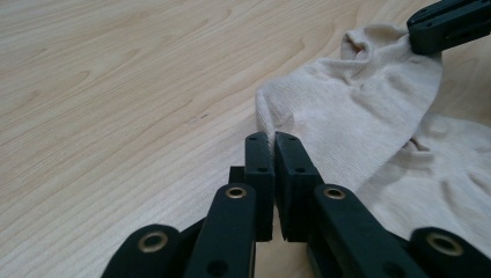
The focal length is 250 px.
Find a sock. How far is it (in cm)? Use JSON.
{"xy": [350, 102], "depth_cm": 15.7}
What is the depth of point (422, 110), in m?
0.15
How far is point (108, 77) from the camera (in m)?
0.22
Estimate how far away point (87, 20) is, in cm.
27.7
